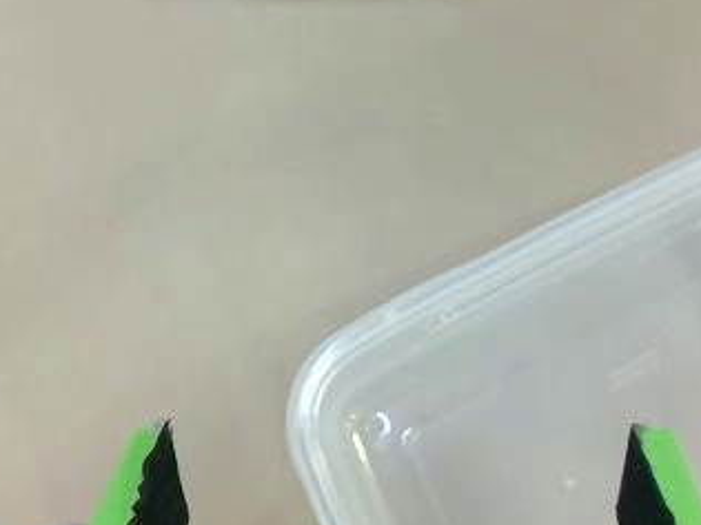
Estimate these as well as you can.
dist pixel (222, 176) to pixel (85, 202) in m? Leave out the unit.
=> 0.070
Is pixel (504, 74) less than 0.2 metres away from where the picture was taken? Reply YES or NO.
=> NO
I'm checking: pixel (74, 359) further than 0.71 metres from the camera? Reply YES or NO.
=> NO
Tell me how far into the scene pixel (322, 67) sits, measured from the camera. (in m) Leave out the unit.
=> 0.403
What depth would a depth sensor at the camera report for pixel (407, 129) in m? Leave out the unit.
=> 0.399
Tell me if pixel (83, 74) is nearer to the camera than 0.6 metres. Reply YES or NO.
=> YES
